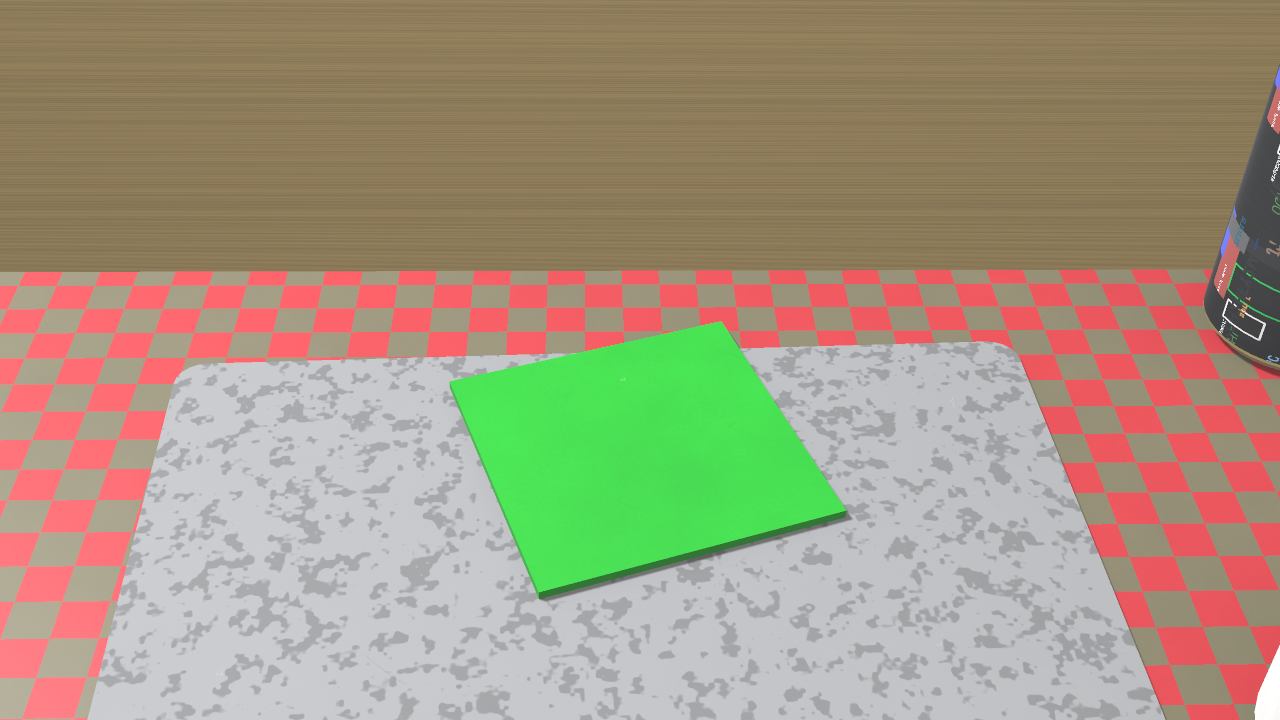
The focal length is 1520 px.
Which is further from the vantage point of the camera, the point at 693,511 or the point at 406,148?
the point at 406,148

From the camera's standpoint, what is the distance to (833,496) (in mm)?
423

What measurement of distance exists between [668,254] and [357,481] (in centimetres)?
53.9

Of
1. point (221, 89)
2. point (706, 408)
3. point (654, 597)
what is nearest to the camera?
point (654, 597)

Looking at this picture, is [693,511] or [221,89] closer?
[693,511]

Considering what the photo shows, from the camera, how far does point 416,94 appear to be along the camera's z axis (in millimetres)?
870

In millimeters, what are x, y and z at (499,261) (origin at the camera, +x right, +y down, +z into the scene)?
(-88, -61, 947)

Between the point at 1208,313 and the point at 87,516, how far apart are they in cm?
34.5

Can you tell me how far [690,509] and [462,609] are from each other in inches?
2.71

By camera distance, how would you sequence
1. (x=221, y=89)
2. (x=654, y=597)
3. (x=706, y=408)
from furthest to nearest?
(x=221, y=89) > (x=706, y=408) > (x=654, y=597)

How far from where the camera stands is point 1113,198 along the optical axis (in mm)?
930

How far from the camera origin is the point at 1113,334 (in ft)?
1.596

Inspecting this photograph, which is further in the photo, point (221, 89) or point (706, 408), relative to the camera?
point (221, 89)

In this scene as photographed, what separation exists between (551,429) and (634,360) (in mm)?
40

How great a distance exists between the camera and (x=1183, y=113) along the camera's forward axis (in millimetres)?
893

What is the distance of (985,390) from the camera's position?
463mm

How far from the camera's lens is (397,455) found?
0.436 metres

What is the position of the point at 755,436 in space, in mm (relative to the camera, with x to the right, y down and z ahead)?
(34, 22, 441)

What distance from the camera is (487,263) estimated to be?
3.110 ft

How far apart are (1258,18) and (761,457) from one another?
22.38 inches

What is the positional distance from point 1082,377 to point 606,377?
0.147m

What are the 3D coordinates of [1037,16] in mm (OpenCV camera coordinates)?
(222, -192, 850)

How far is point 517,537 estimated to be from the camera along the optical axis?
408 mm
